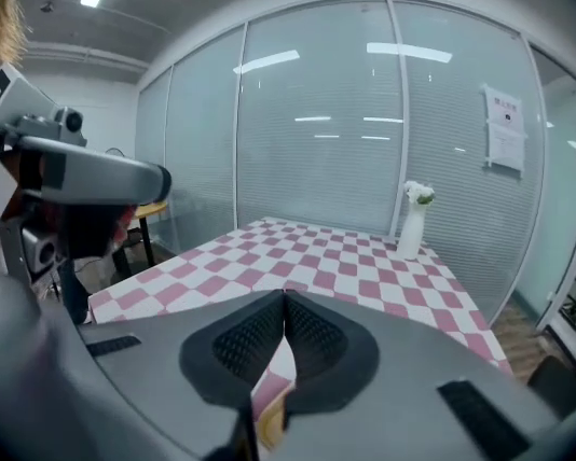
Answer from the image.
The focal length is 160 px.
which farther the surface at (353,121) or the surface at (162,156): the surface at (162,156)
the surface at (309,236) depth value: 80.0 cm
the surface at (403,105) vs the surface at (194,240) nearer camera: the surface at (403,105)
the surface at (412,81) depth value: 51.4 cm
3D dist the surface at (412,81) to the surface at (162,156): 233.1 cm
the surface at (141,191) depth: 7.0 cm
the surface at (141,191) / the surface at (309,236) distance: 75.4 cm
